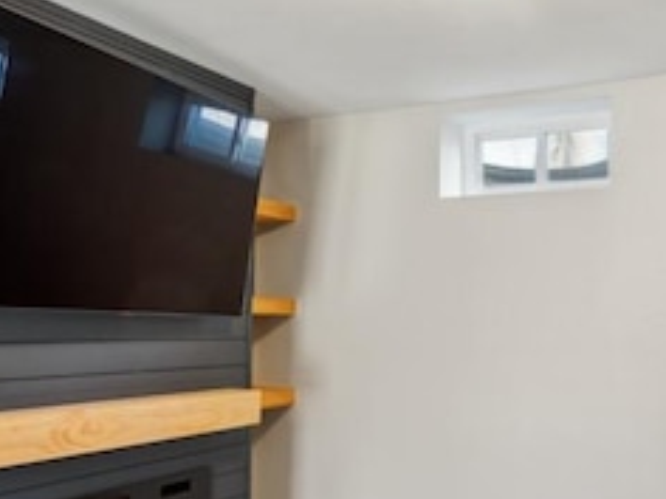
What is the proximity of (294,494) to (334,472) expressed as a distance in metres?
0.28

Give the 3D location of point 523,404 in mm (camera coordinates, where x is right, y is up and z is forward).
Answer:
(906, -745, 4013)

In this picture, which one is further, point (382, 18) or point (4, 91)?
point (382, 18)

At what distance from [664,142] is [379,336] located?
5.36ft

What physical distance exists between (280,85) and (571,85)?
1.34 m

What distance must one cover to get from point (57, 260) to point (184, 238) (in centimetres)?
64

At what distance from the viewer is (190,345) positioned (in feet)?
12.5

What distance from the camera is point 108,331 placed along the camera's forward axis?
339cm

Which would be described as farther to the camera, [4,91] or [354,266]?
[354,266]

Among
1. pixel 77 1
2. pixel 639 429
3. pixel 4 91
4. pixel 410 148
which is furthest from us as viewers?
pixel 410 148

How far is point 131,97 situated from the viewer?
3.00m

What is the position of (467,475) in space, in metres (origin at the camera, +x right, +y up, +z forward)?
(0.66, -1.12, 4.12)

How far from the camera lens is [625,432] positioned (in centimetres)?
376

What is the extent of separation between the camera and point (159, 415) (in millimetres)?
3313

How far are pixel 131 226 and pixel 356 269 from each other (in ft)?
5.27

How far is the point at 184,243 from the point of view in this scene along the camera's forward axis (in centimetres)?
344

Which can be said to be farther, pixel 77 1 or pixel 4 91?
pixel 77 1

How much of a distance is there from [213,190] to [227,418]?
3.21 ft

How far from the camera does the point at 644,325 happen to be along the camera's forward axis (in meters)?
3.77

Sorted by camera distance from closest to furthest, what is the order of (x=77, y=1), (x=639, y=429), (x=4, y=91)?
(x=4, y=91) < (x=77, y=1) < (x=639, y=429)

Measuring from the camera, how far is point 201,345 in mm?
3878

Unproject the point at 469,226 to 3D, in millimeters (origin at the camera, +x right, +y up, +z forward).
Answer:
(670, 97, 4223)

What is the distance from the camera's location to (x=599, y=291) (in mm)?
3891
